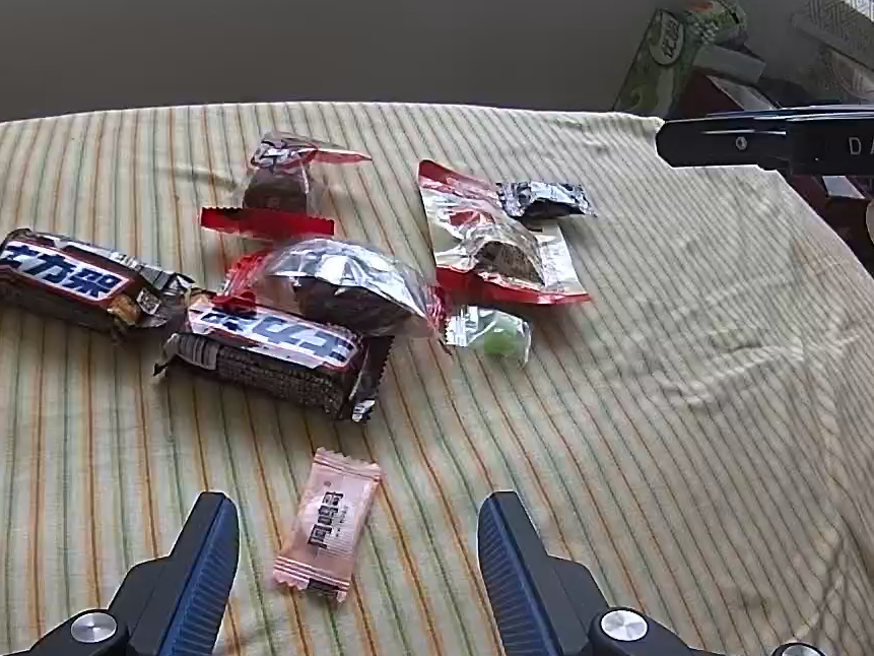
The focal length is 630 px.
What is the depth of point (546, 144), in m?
0.38
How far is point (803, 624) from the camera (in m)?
0.18
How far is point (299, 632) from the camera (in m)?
0.16
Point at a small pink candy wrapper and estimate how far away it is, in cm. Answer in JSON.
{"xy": [317, 558], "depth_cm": 17.7}
